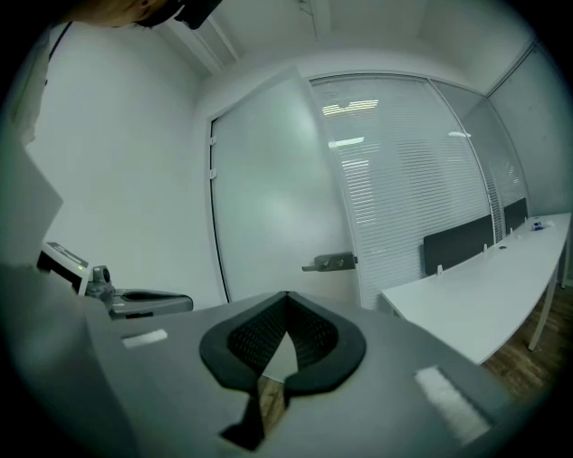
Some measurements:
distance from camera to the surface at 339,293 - 69 centimetres
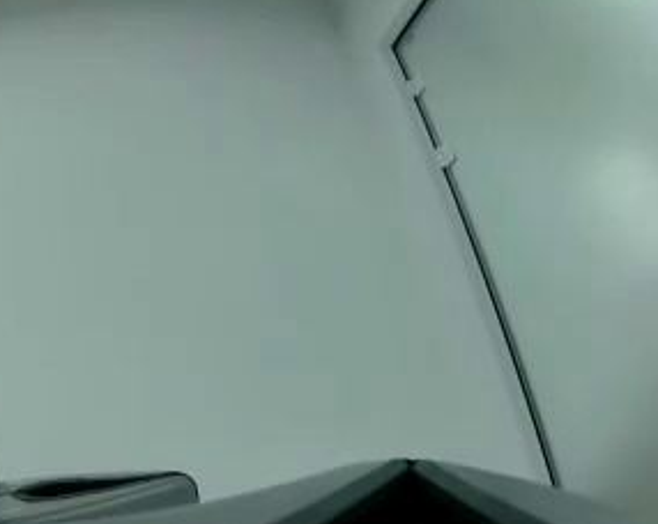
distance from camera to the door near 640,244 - 57 centimetres
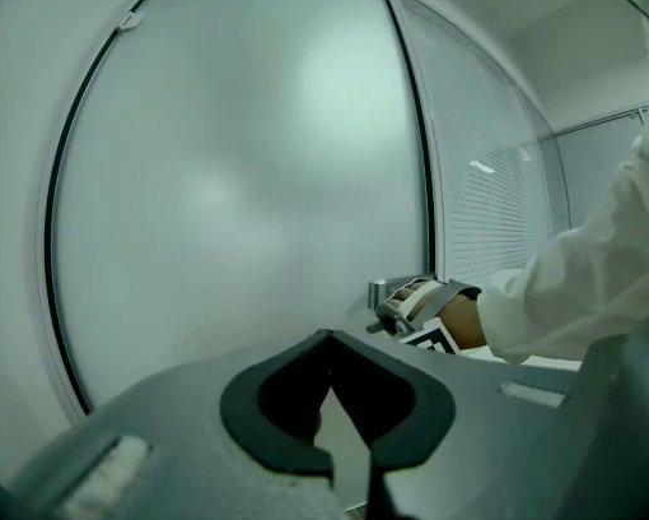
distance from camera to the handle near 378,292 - 38 centimetres
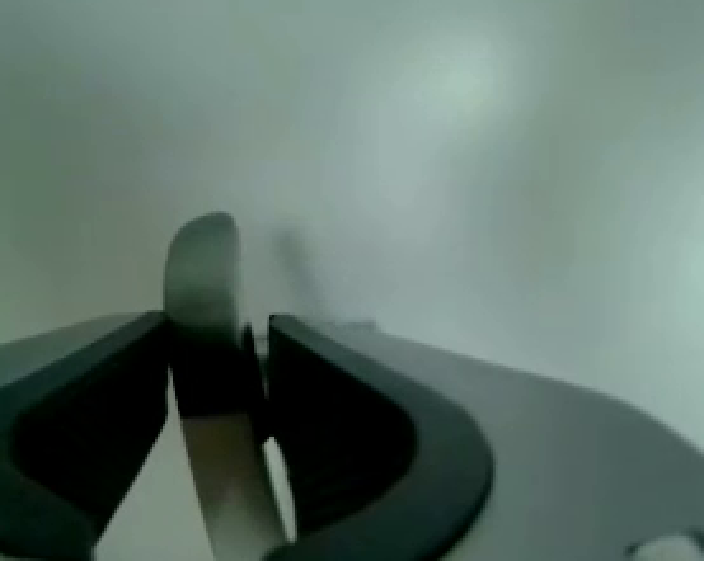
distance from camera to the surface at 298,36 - 15 centimetres
